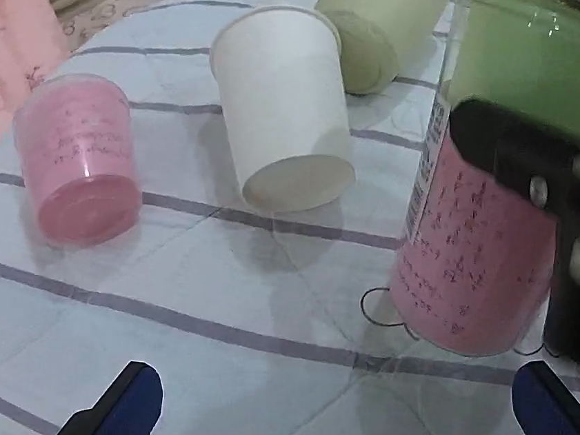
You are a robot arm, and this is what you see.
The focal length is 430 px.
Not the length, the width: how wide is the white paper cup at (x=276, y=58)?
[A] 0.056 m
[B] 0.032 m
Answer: A
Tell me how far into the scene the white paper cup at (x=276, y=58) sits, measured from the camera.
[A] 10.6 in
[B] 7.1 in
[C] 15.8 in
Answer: B
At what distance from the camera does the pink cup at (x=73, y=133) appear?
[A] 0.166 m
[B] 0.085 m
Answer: A
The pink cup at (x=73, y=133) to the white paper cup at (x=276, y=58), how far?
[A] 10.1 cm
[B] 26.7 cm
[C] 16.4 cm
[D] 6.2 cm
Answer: A
